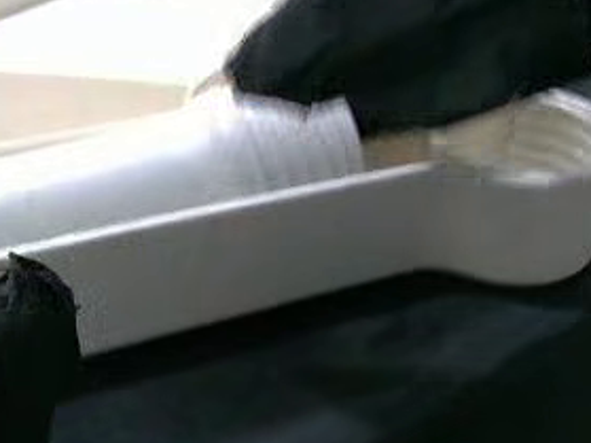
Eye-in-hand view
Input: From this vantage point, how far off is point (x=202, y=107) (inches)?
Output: 9.0 in
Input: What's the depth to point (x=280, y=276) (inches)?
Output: 8.6 in
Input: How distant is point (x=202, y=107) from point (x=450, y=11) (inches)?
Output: 3.0 in
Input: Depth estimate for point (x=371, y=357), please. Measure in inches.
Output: 8.5 in
